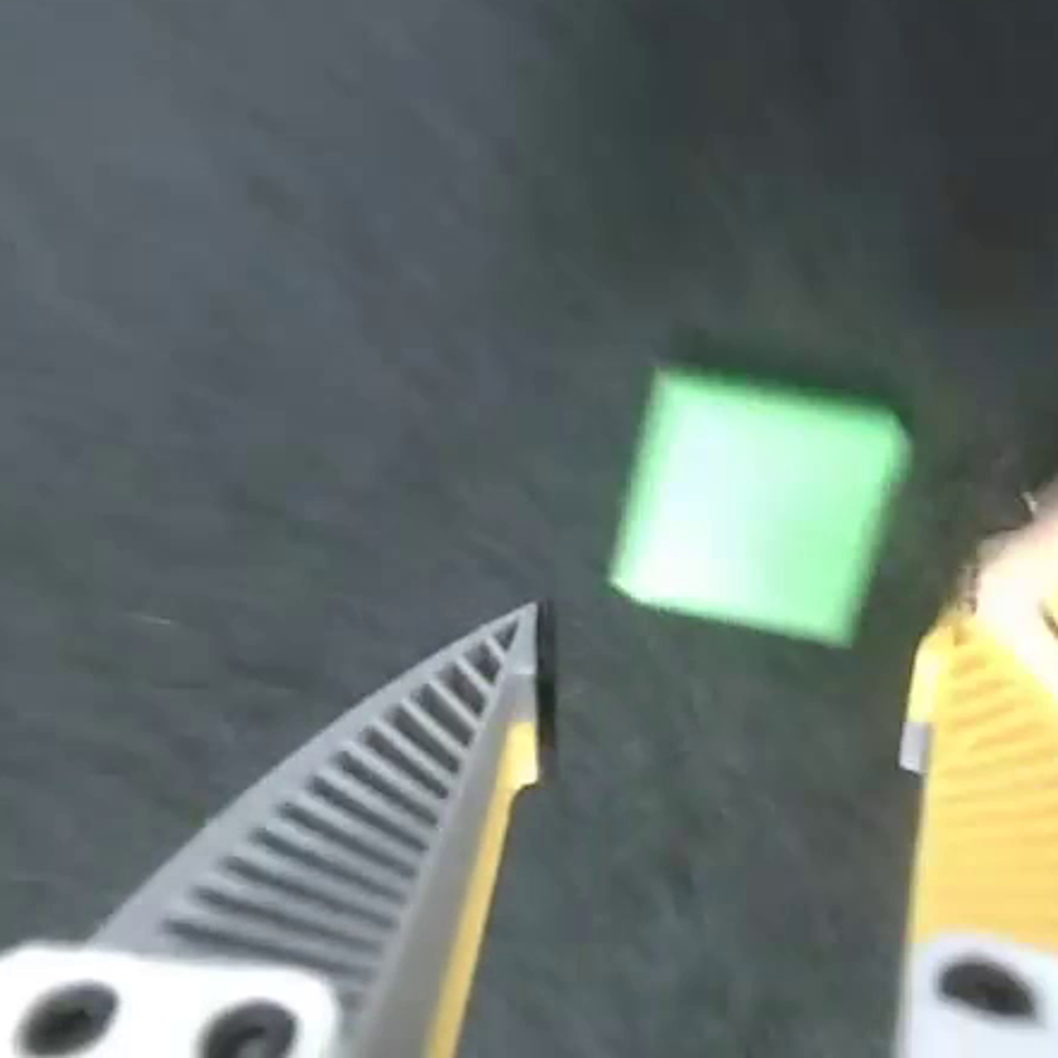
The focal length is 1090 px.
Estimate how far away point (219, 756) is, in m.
0.186
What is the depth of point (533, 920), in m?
0.190
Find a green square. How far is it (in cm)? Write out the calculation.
Pixel: (756, 502)
Opposite edges: (733, 622), (793, 365)
Size in the image = √((793 − 733)² + (622 − 365)²) = 264 px
True size ≈ 4.1 cm
Distance from the camera = focal length × true size / size in the image = 1090 × 4.1 / 264 = 16.9 cm
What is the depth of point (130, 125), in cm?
15.9
